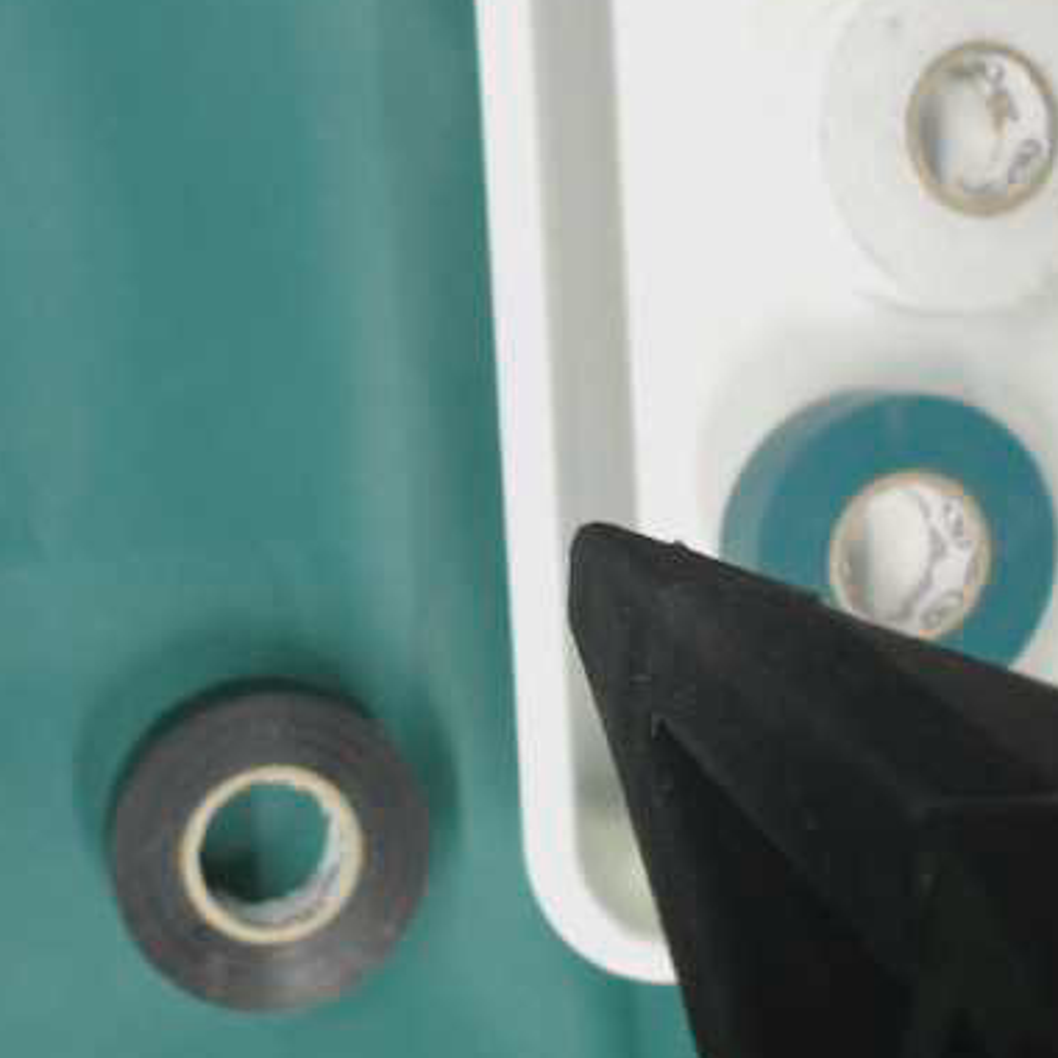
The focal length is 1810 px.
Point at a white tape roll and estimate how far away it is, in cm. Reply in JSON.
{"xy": [978, 121], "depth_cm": 39.6}
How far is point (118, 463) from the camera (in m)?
0.371
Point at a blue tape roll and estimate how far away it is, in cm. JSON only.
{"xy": [792, 494], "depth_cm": 38.0}
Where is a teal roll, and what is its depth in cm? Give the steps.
Position in the image: (903, 508)
Opposite edges: (759, 450), (1055, 564)
Span in pixels = sqrt((1055 - 759)^2 + (564 - 450)^2) = 317 px
True span: about 6.9 cm
Depth = focal length * true span / span in pixels = 1810 * 6.9 / 317 = 39.4 cm
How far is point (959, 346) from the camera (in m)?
0.402
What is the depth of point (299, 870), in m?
0.385
